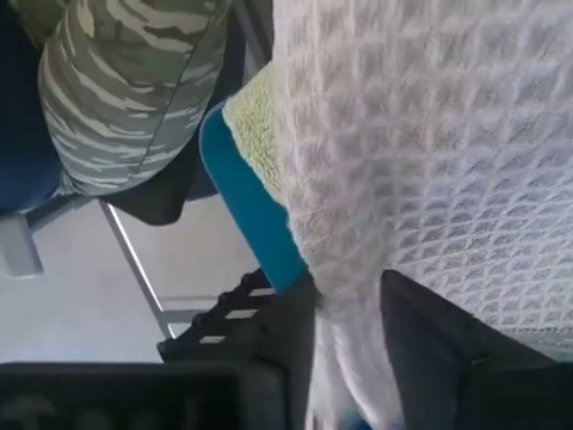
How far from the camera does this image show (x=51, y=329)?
2160 millimetres

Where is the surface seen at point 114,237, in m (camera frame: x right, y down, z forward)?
(-0.691, 0.089, 1.597)

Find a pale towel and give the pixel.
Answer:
[476, 142]

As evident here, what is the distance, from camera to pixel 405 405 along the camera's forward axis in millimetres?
84

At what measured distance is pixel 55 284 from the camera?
195.7 centimetres

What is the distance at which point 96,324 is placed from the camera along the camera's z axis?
192.2 cm

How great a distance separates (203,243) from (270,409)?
1406 millimetres

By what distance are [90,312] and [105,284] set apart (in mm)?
255

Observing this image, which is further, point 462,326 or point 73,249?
point 73,249

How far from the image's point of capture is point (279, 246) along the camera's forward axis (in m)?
0.158

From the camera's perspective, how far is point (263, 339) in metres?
0.065

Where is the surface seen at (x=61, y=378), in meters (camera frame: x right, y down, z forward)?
(-0.020, 0.014, 0.035)

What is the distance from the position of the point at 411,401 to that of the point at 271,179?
0.080 metres

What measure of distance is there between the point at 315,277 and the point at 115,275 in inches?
69.61

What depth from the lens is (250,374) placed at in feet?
0.119

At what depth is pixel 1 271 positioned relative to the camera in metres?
0.575

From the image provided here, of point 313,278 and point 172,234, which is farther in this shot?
point 172,234

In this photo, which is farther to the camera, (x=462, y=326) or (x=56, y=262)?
(x=56, y=262)
